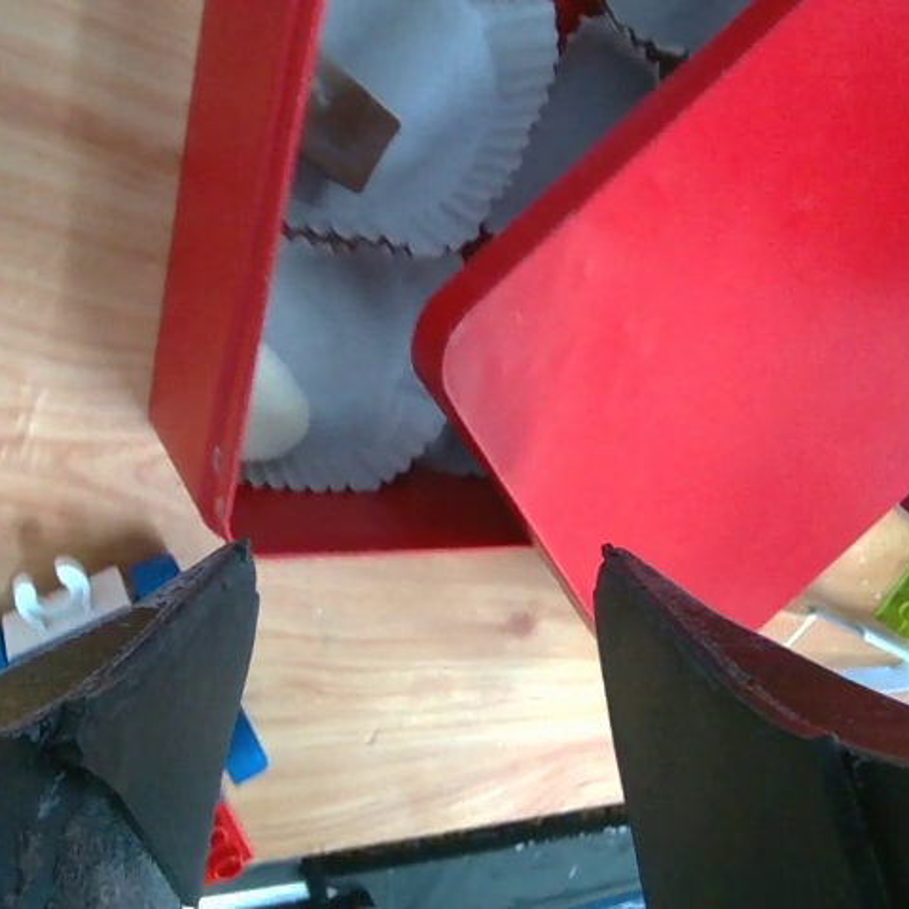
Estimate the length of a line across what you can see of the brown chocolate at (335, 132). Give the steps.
Physical size ≈ 2.3 cm
Edge pixels: (314, 168), (363, 87)
Size in the image = √((363 − 314)² + (168 − 87)²) = 95 px
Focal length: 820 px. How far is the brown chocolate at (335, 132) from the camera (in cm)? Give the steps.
Depth = focal length × physical size / size in the image = 820 × 2.3 / 95 = 19.9 cm
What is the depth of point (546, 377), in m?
0.185
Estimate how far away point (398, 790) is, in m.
0.348
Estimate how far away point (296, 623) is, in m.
0.281
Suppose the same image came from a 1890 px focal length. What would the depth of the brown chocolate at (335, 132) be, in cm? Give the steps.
Depth = focal length × physical size / size in the image = 1890 × 2.3 / 95 = 45.8 cm
